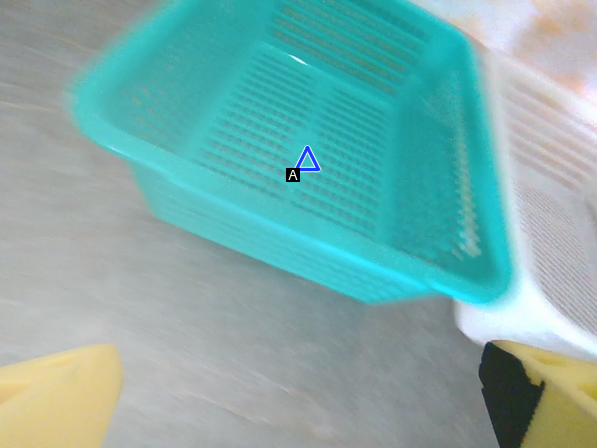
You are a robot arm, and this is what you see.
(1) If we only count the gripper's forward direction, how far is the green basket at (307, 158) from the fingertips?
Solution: Approximately 27.9 centimeters.
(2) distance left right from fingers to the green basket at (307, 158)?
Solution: It's 0.7 centimeters right.
